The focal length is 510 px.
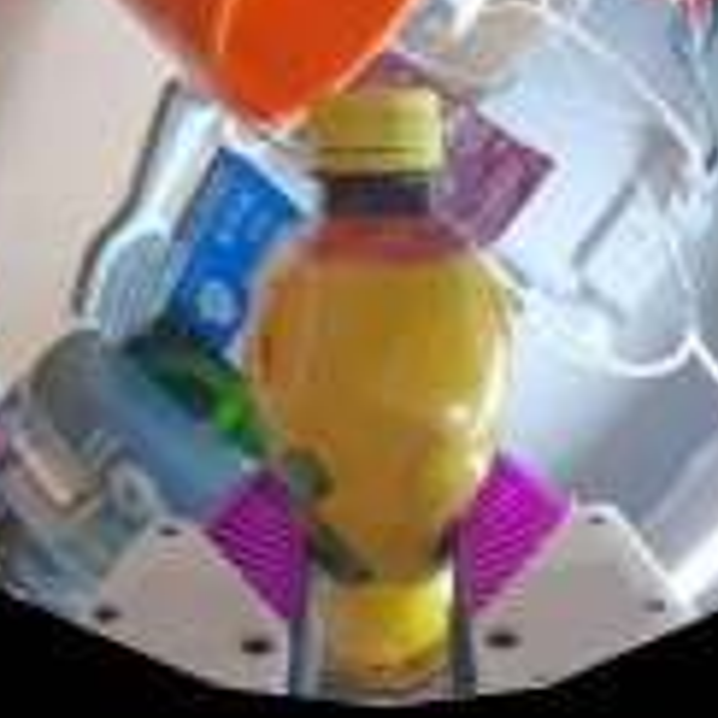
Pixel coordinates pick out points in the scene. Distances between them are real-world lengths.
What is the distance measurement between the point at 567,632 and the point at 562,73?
54.5cm

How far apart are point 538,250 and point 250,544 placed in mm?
472

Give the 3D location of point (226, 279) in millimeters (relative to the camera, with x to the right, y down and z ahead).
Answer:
(-85, -48, 321)

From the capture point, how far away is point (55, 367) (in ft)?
0.98

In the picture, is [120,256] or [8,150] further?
[120,256]

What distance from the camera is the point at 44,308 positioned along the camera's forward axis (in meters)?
0.26

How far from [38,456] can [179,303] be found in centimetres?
15.6

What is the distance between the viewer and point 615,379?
501 mm

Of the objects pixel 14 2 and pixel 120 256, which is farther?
pixel 120 256

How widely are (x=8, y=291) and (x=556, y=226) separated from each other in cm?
48.4

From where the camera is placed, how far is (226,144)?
280 mm

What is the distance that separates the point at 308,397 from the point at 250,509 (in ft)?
0.14

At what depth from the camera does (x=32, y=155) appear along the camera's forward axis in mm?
174

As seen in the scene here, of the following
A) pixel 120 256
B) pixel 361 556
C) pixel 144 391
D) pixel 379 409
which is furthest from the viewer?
pixel 144 391

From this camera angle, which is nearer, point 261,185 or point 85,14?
point 85,14

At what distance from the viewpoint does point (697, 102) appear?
1.359 ft

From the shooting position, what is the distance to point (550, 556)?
0.291 ft

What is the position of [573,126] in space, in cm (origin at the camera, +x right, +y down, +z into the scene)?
(22.7, -23.5, 46.5)

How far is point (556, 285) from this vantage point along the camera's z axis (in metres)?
0.50

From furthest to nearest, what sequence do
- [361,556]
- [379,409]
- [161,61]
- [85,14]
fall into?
[161,61] > [85,14] > [361,556] > [379,409]

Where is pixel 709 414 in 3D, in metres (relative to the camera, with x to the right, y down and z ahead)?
(0.386, 0.087, 0.480)

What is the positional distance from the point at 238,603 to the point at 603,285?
0.50m

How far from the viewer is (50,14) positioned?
0.13m
